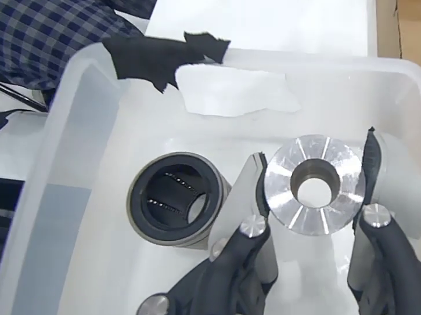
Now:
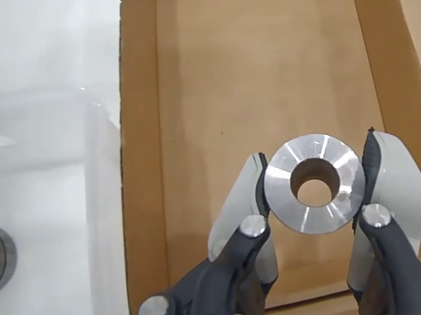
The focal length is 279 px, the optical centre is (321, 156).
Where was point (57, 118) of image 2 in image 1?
[366, 94]
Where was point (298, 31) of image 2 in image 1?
out of view
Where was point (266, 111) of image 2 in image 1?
out of view
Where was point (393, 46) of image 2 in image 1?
out of view
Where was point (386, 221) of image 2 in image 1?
on the gripper
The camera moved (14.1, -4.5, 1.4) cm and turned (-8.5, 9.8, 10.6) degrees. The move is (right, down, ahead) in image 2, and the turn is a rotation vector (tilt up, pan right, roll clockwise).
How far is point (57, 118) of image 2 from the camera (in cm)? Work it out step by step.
In image 1: (366, 94)
Lens distortion: too large to triangulate
Estimated depth ≈ 15.6 cm
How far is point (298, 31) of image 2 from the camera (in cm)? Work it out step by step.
In image 1: out of view, so can't triangulate
Estimated depth ≈ 28.0 cm
